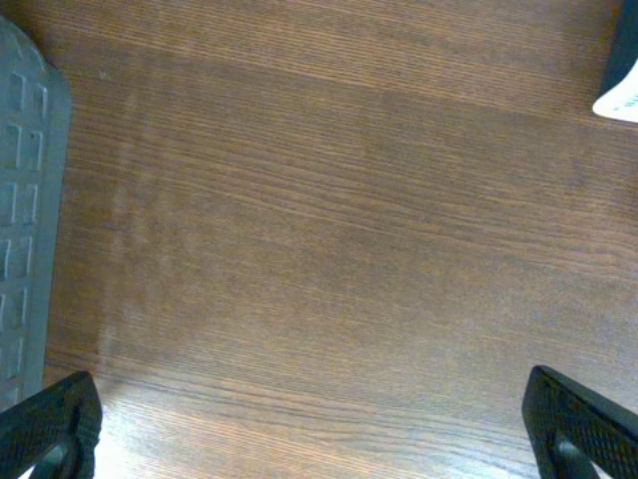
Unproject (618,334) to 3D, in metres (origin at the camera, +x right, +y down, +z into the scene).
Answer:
(0.222, 0.071, 0.319)

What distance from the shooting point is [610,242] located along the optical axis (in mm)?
316

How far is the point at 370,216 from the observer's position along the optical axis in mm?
329

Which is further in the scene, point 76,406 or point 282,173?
point 282,173

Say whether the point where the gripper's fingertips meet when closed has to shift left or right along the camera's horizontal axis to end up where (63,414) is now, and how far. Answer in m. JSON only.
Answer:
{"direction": "left", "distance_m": 0.048}

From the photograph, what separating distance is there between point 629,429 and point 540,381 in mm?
21

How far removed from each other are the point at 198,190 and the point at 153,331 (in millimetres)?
120

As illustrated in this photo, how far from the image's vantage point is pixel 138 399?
35.0 centimetres

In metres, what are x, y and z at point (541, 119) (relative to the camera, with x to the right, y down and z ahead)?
(0.163, -0.088, 0.316)

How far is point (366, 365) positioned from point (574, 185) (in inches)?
8.06

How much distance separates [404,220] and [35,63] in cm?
29.0

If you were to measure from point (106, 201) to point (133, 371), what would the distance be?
14.0 cm

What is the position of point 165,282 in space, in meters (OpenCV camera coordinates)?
(-0.123, 0.035, 0.343)

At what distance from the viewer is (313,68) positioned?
32.7 centimetres

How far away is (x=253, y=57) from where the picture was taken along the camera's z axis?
330 mm

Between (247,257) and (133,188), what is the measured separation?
107 mm

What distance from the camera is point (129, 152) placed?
0.341 m

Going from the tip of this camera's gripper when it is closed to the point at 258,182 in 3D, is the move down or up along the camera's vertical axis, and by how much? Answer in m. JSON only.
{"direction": "up", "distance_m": 0.078}

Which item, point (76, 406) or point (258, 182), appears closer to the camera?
point (76, 406)

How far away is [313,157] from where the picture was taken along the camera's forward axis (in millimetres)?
330

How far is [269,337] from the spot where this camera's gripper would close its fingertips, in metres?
0.250

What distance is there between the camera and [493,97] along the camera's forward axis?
1.042 ft

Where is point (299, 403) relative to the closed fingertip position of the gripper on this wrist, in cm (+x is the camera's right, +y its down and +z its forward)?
(-1.4, 9.6, 24.4)

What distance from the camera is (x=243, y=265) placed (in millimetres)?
338
